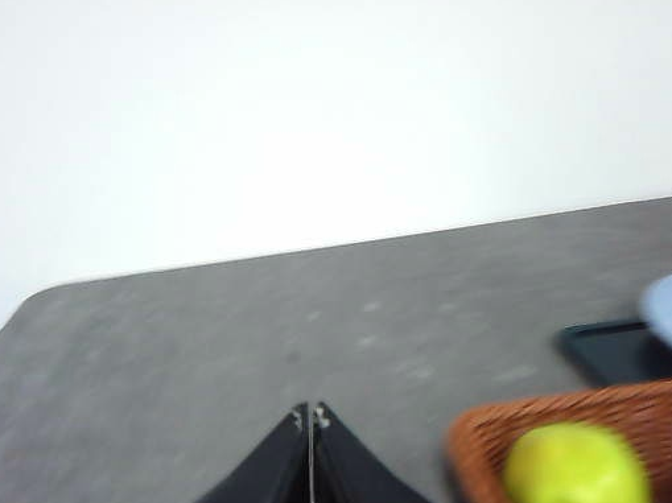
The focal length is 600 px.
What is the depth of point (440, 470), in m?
0.425
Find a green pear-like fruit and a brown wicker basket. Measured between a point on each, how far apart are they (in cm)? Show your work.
Green pear-like fruit: at (576, 481), depth: about 30.0 cm
Brown wicker basket: at (592, 415), depth: about 38.0 cm
Offset across the image: about 4.9 cm
Depth offset = 38.0 - 30.0 = 8.0 cm
Distance = sqrt(offset across the image^2 + depth offset^2) = sqrt(4.9^2 + 8.0^2) = 9.4 cm
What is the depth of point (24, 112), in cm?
69.6
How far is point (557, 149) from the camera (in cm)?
79.0
